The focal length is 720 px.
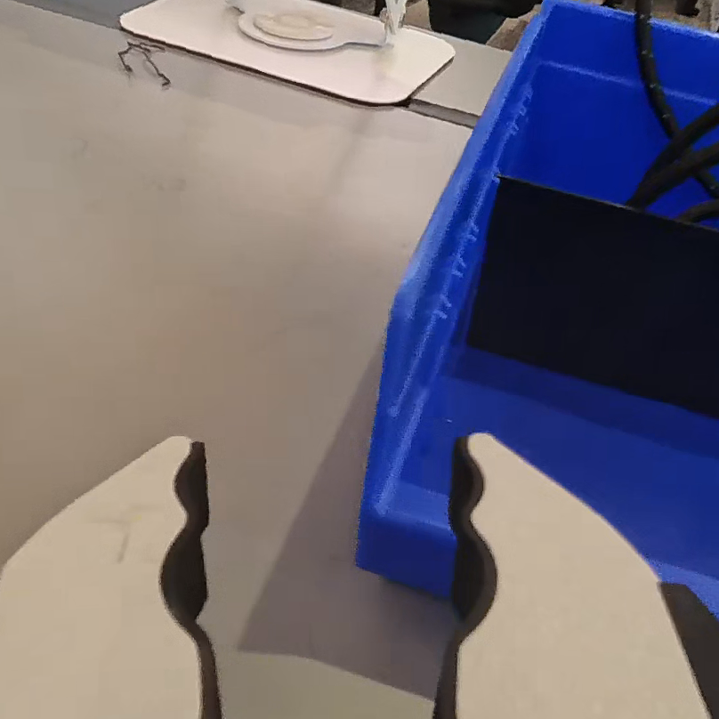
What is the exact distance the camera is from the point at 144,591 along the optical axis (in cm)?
8.4

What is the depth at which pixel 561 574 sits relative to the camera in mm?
90

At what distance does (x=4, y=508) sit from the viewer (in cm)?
22.3

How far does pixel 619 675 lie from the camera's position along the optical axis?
0.243 feet

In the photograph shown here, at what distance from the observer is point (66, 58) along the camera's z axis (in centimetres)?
52.0

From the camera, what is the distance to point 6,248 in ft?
1.109

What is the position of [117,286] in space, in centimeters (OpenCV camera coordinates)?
(-10.8, -2.7, 32.6)

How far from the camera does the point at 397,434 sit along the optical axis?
0.185 m

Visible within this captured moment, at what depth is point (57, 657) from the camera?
0.074m

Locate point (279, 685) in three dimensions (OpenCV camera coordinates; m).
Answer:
(-0.023, 0.093, 0.187)

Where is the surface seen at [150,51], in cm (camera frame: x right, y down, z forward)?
(-14.9, -20.7, 55.5)

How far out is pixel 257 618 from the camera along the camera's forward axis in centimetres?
20.4
